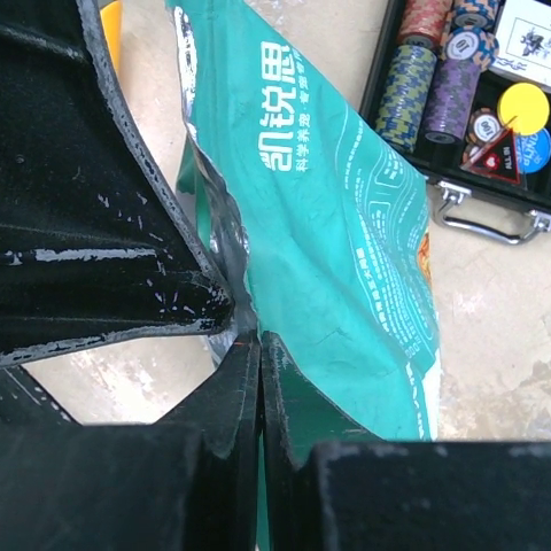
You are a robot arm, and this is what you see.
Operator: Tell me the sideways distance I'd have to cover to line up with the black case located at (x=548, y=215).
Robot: right: 27.1 cm
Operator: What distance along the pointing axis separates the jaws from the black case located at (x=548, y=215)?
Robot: about 28.5 cm
